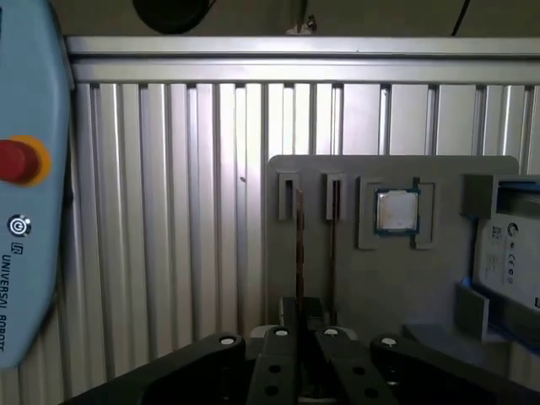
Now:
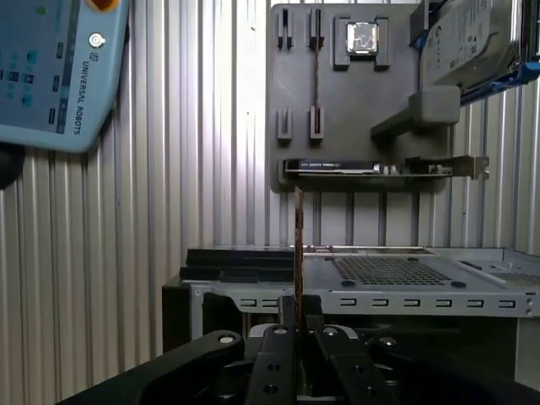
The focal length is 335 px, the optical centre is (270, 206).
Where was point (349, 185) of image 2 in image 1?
hidden
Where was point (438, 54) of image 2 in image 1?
[510, 262]
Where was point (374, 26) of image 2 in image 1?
[414, 196]
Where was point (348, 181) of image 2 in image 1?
hidden
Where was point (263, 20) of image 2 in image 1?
[257, 173]
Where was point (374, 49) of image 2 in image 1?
[413, 227]
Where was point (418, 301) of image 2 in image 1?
out of view
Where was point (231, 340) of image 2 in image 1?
on the gripper
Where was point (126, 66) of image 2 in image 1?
[71, 236]
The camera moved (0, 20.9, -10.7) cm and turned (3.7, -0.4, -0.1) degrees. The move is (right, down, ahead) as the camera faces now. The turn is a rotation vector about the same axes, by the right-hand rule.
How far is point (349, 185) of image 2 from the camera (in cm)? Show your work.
Match in image 1: hidden, so can't triangulate
Estimated depth ≈ 39.2 cm
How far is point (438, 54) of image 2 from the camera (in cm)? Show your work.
Match in image 1: (510, 262)
Lens distortion: small
With the camera's turn undone = (510, 262) rotated by (-3.7, 0.4, 0.1) degrees = (517, 285)
Parallax in y = 285 − 54 = 231 px
Pixels from centre = 285 − 206 = 79 px
Depth = (focal length × move down − pixels from centre × move ahead) ÷ parallax = (335 × 20.9 − 79 × (-10.7)) ÷ 231 = (7001.5 − (-845.3)) ÷ 231 = 7846.8 ÷ 231 = 34.0 cm
